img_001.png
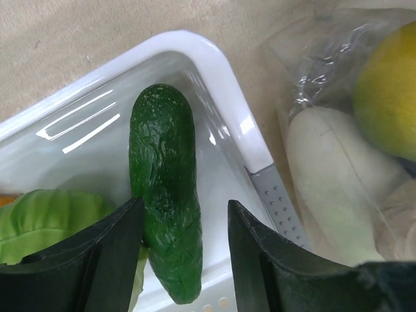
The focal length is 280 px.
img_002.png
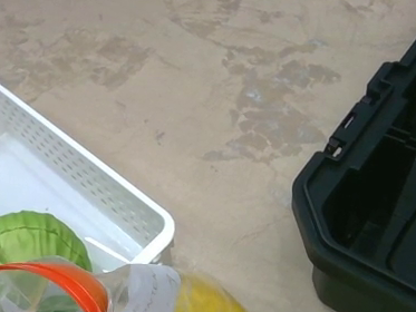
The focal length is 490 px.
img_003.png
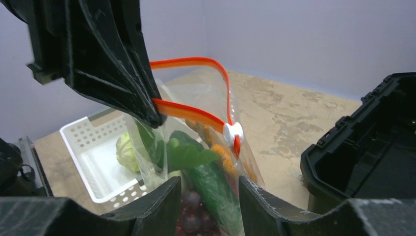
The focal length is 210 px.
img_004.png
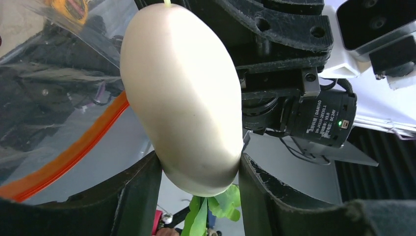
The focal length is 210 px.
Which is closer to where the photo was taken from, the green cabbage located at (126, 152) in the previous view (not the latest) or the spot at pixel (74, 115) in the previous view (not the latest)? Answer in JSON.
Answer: {"answer": "green cabbage located at (126, 152) in the previous view (not the latest)"}
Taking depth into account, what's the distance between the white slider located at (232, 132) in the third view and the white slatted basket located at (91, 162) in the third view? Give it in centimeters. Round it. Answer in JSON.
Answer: {"answer_cm": 49}
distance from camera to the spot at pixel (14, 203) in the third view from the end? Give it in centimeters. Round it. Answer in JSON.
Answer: {"answer_cm": 47}
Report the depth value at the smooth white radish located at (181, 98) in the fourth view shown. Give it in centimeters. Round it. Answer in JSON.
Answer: {"answer_cm": 9}
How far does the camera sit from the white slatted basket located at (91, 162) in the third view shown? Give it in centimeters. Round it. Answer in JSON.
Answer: {"answer_cm": 50}
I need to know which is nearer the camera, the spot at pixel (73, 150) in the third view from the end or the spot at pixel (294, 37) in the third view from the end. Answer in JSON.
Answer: {"answer": "spot at pixel (73, 150) in the third view from the end"}
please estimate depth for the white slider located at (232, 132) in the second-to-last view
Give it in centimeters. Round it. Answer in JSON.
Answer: {"answer_cm": 13}
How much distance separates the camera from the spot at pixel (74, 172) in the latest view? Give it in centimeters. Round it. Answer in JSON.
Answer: {"answer_cm": 42}
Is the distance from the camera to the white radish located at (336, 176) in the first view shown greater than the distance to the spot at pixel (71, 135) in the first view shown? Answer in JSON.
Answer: {"answer": false}
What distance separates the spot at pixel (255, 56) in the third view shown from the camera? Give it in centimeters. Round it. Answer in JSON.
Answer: {"answer_cm": 80}
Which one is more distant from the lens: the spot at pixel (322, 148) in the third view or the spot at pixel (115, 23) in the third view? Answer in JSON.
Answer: {"answer": "spot at pixel (322, 148) in the third view"}
